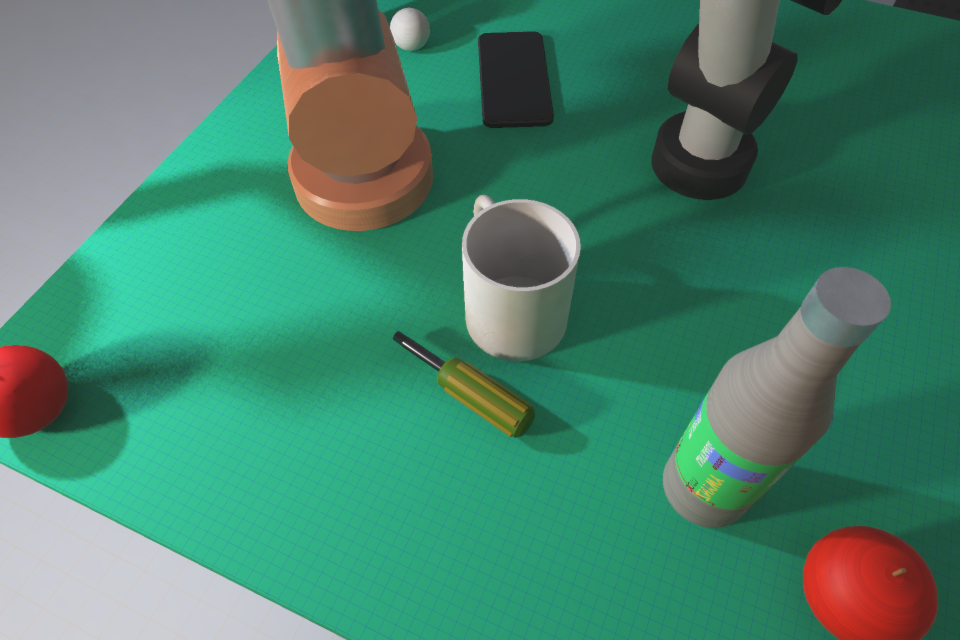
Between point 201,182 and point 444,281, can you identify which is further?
point 201,182

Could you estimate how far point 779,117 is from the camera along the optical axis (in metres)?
0.687

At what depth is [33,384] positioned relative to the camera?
47.2cm

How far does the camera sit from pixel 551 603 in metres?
0.438

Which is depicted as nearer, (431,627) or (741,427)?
(741,427)

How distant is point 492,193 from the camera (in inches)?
24.97

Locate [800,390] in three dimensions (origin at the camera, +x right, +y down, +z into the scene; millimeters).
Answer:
(152, 33, 325)

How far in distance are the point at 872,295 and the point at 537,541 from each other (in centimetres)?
26.7

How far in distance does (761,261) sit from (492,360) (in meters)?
0.252

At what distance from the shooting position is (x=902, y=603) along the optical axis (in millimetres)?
378

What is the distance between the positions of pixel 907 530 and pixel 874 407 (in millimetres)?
92

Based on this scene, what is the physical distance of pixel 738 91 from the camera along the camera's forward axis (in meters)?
0.531

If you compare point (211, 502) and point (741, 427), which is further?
point (211, 502)

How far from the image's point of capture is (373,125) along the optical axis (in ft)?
1.729

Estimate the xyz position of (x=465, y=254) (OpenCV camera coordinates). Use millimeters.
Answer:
(-10, -45, 474)

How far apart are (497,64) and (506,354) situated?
35.6cm

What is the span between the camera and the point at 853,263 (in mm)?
586
